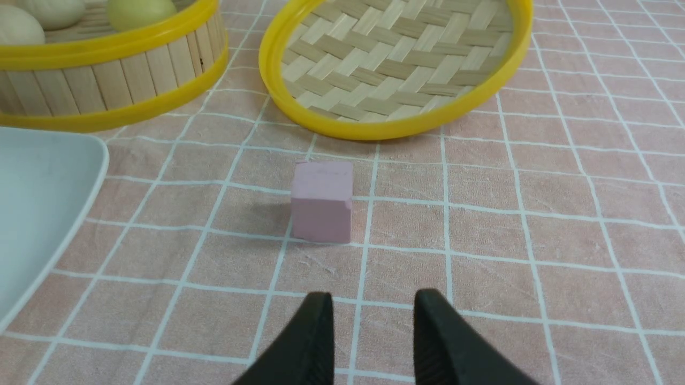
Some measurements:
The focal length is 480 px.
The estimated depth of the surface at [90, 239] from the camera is 28.8 centimeters.
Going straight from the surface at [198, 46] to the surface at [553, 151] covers 28.5 centimeters.
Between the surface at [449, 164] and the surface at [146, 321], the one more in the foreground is the surface at [146, 321].
